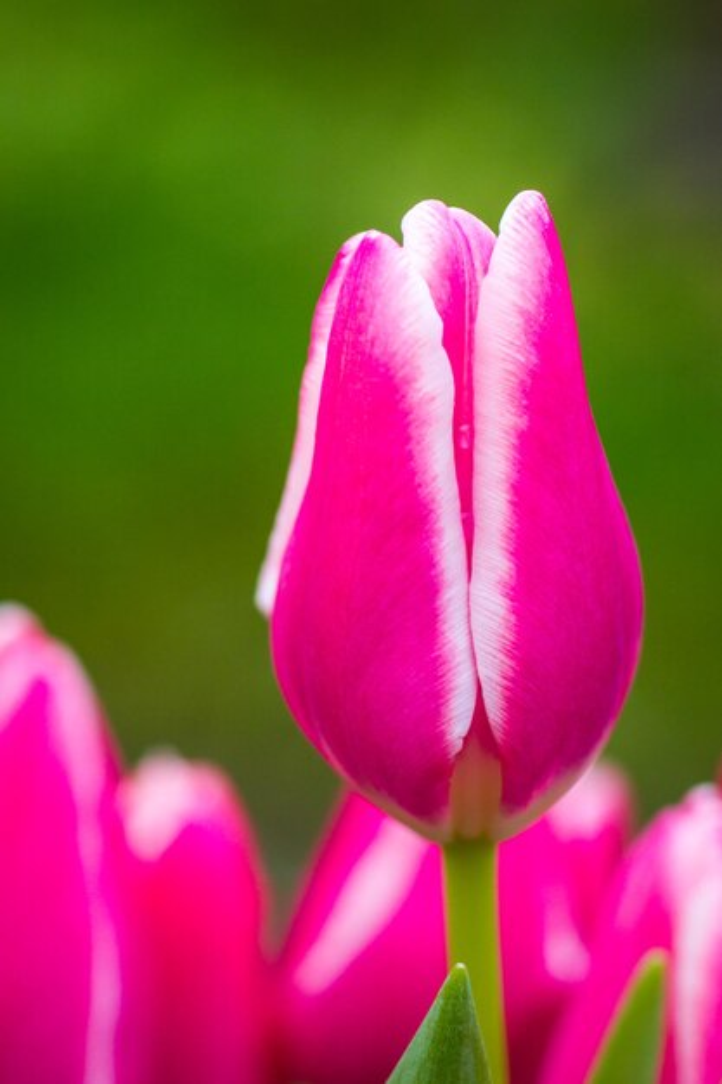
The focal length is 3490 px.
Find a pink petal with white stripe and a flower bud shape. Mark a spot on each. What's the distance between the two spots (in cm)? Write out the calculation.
Pink petal with white stripe: pixel (544, 530), depth ≈ 34.9 cm
Flower bud shape: pixel (451, 530), depth ≈ 35.0 cm
Gap across the image ≈ 0.9 cm
Depth gap = 35.0 - 34.9 = 0.1 cm
Straight-line distance = √(gap across the image² + depth gap²) = √(0.9² + 0.1²) = 0.9 cm
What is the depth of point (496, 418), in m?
0.348
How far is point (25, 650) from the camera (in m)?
0.413
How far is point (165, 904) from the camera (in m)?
0.409
